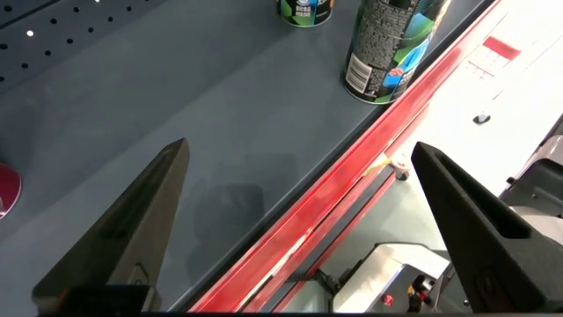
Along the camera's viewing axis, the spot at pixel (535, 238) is 3.2 in out.
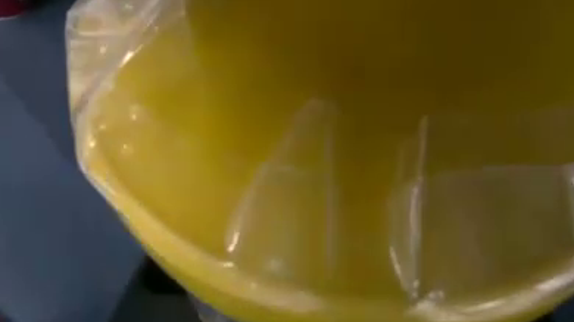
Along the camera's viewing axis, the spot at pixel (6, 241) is 12.3 in out.
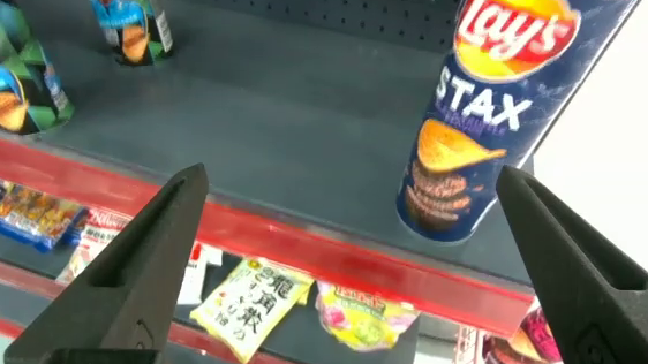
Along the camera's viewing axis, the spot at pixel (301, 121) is 14.4 in out.
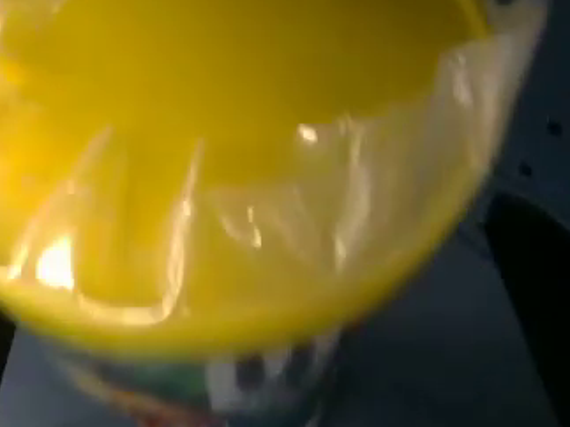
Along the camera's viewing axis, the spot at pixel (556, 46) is 8.2 in out.
